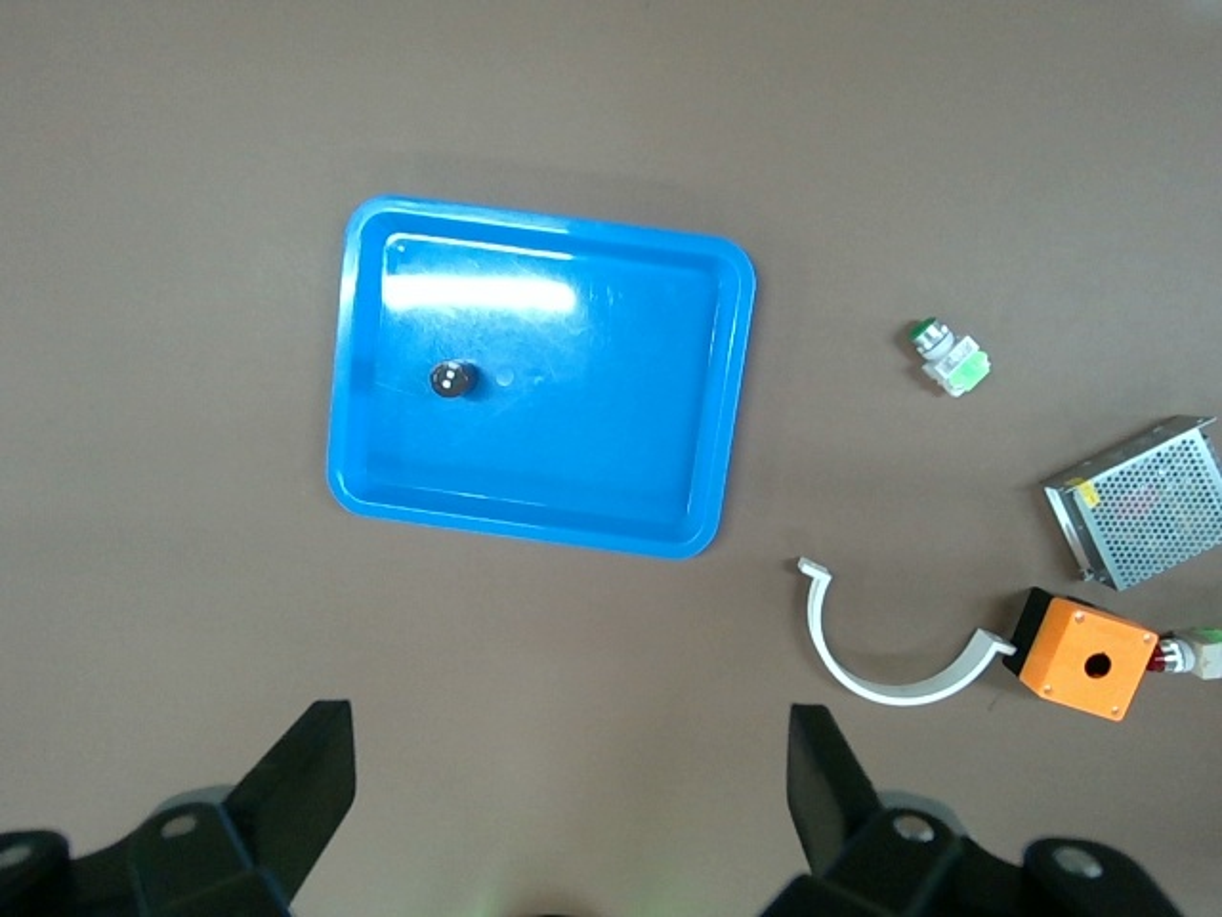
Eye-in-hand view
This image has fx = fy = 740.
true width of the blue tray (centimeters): 33.0
